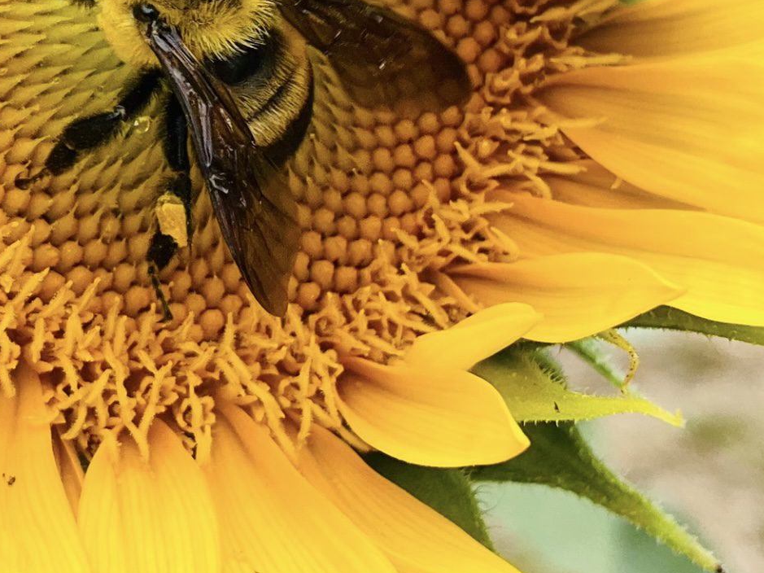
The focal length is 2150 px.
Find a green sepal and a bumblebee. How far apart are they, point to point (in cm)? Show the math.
Green sepal: at (594, 483), depth ≈ 10.4 cm
Bumblebee: at (220, 54), depth ≈ 11.2 cm
Difference in the image plane ≈ 2.7 cm
Depth difference = 11.2 - 10.4 = 0.8 cm
Total distance = sqrt(difference in the image plane^2 + depth difference^2) = sqrt(2.7^2 + 0.8^2) = 2.8 cm
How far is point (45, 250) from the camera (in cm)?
11.0
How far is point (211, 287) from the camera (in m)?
0.112
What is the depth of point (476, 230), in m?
0.113
